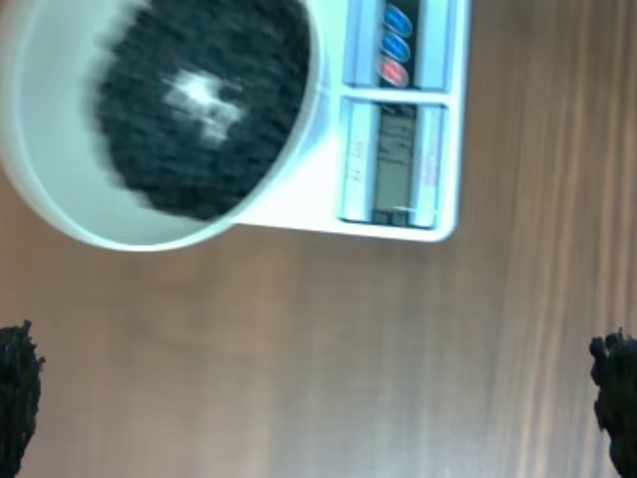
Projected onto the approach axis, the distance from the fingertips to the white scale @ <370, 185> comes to 21 cm.
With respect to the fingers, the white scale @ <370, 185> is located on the right.
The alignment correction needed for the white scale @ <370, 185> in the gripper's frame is 2 cm right and 9 cm down.
